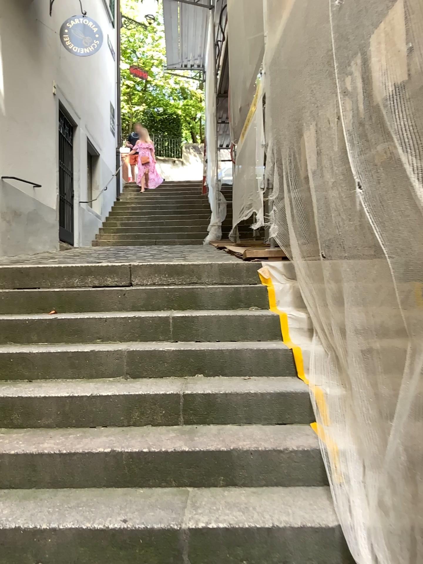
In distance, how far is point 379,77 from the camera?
5.46ft

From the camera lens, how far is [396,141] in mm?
1533

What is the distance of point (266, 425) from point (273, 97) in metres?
2.33

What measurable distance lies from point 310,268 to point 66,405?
4.94ft

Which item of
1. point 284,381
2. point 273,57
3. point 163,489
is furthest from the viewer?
point 273,57

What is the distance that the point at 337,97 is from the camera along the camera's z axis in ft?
6.89

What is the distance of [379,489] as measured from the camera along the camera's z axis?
1.51 meters

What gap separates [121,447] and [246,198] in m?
3.08

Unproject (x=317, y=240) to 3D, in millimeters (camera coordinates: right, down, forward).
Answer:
(556, -213, 2496)

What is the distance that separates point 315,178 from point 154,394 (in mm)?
1371

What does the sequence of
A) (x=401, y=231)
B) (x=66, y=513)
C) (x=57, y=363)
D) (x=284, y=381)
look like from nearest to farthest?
(x=401, y=231) < (x=66, y=513) < (x=284, y=381) < (x=57, y=363)

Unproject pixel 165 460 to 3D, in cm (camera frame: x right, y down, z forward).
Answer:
(-20, 75, 195)

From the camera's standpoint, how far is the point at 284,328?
9.22 feet

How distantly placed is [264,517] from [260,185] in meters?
2.96

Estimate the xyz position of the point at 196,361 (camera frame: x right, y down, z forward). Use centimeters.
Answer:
(-9, 44, 259)

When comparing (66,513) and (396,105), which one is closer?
(396,105)

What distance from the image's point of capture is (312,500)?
70.9 inches

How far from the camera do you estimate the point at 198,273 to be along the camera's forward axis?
3420mm

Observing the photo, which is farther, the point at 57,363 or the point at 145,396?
the point at 57,363

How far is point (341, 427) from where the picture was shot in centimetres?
204

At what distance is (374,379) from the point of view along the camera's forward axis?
179cm

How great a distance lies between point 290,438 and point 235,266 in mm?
1732
